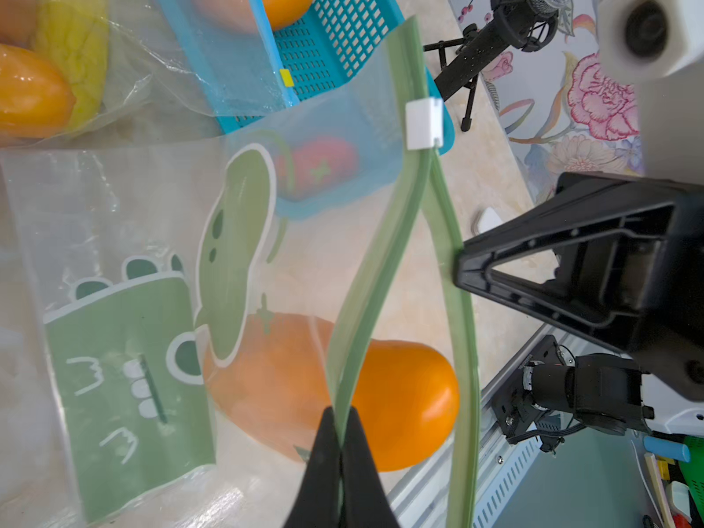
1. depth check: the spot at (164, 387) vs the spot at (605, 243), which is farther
The spot at (164, 387)
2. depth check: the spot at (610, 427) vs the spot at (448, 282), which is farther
The spot at (610, 427)
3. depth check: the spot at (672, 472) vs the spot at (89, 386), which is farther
The spot at (672, 472)
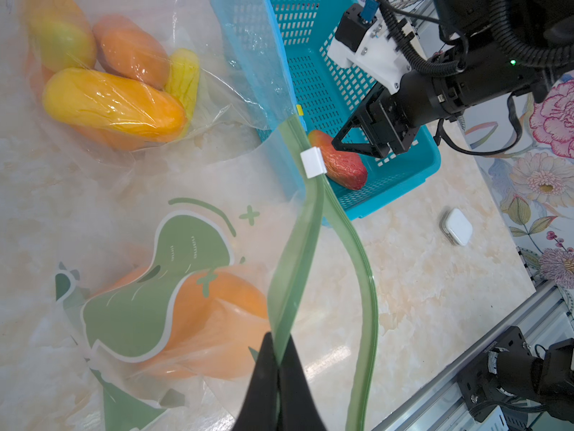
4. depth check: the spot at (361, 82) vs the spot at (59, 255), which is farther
The spot at (361, 82)
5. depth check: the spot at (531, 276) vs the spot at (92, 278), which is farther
The spot at (531, 276)
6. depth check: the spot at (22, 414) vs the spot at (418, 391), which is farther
The spot at (418, 391)
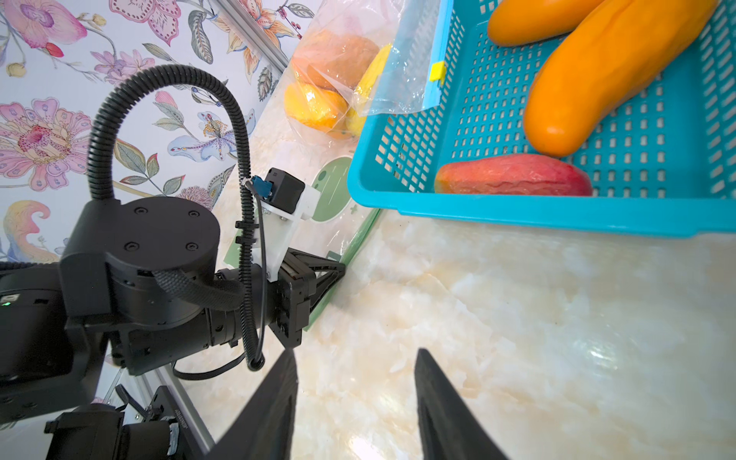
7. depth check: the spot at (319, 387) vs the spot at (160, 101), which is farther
The spot at (160, 101)
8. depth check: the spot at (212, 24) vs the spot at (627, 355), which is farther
The spot at (212, 24)
